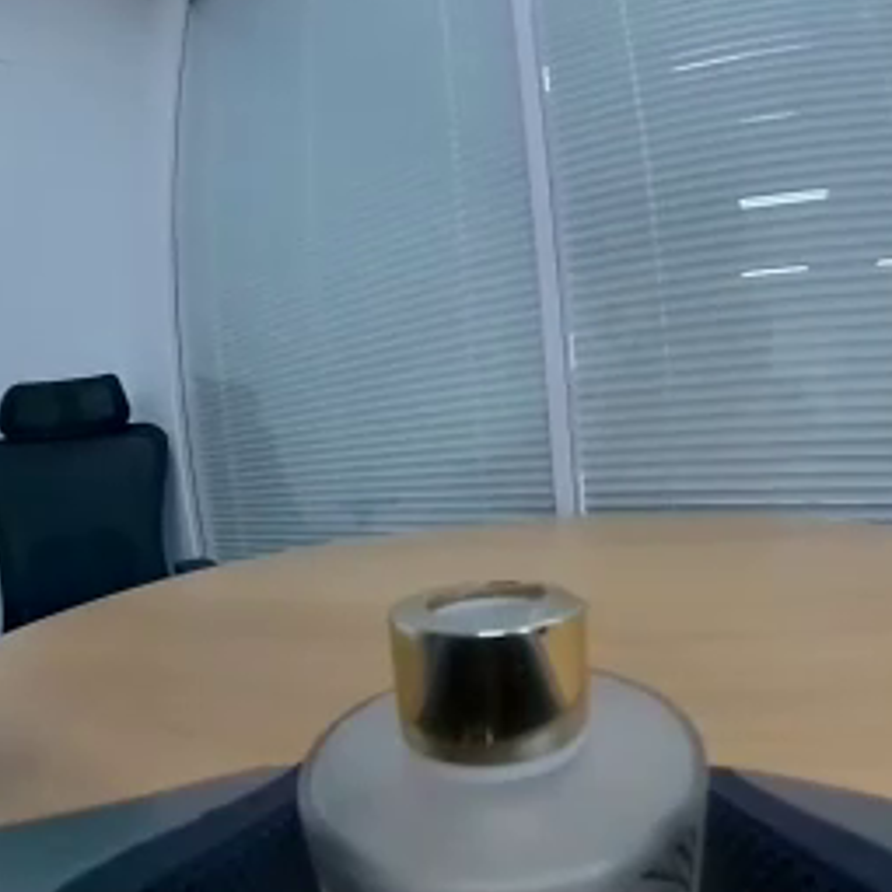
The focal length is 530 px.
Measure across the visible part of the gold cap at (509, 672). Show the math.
Actual size ≈ 2.8 cm
Edge pixels: (396, 679), (588, 668)
Size in the image = √((588 - 396)² + (679 - 668)²) = 192 px
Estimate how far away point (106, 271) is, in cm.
125.7
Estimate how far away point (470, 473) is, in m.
0.935
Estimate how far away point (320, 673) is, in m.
0.299
